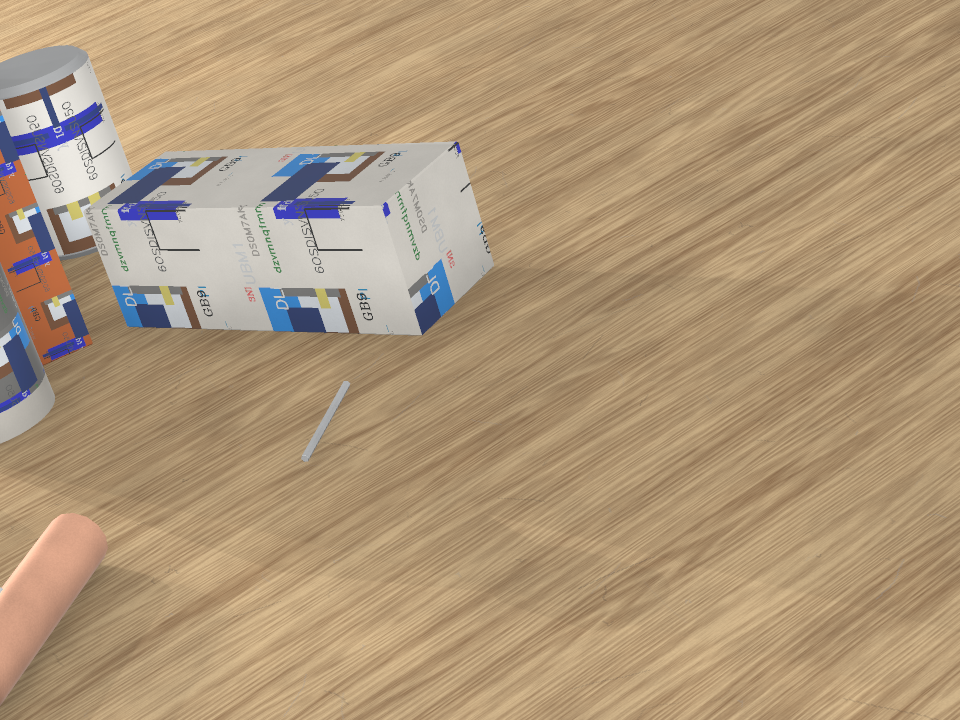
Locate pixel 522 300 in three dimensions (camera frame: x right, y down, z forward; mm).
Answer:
(21, -29, 992)

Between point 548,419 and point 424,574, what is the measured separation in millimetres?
114

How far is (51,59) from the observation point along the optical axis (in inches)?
46.91

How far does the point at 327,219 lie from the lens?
3.207 ft

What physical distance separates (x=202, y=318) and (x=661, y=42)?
1.236 ft

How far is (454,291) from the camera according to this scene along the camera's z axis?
3.305ft

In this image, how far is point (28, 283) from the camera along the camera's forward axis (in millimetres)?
1061

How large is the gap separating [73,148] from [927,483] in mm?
607

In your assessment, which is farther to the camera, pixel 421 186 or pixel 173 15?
pixel 173 15

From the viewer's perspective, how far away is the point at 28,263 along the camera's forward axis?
105.8cm

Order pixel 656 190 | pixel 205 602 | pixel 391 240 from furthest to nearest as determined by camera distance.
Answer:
pixel 656 190
pixel 391 240
pixel 205 602

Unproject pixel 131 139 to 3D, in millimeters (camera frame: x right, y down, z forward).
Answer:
(-237, -150, 1385)

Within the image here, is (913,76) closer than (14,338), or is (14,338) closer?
(14,338)

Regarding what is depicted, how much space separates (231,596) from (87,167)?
1.451 feet

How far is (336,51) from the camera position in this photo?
1438 millimetres

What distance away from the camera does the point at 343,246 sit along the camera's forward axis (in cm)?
98.2

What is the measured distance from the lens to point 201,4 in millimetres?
1651
